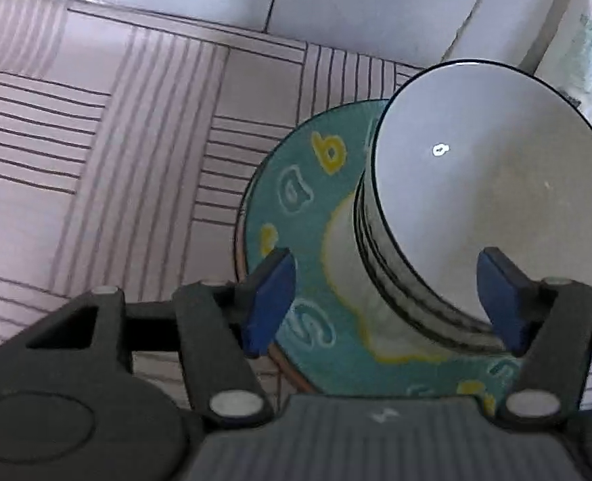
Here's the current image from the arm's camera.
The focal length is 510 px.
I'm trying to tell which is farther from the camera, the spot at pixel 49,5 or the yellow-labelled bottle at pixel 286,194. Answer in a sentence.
I can't spot any yellow-labelled bottle.
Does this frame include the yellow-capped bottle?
No.
